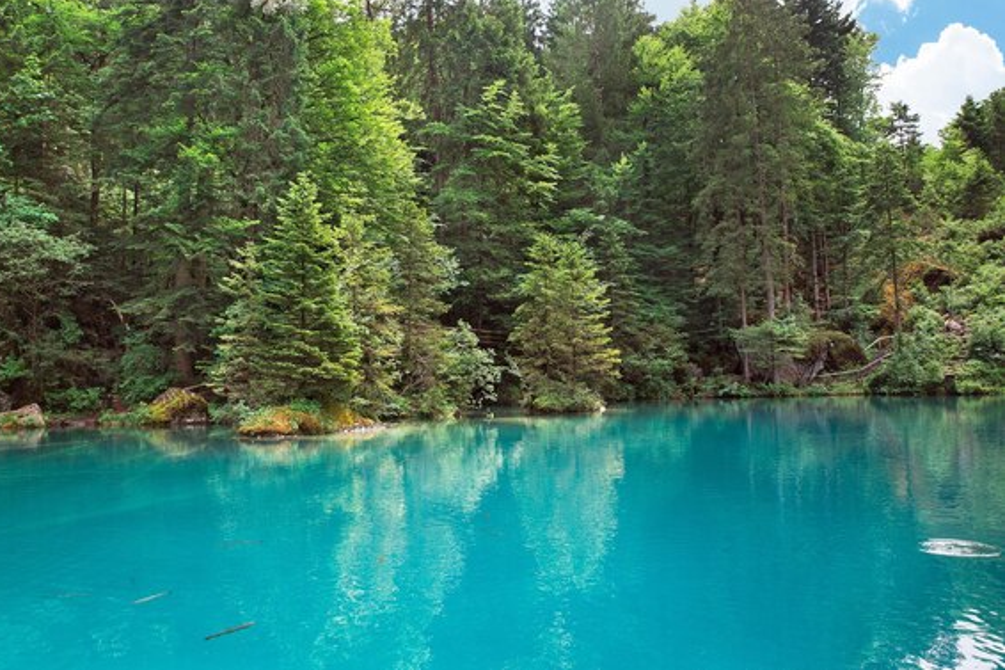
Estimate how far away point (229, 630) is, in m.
5.129
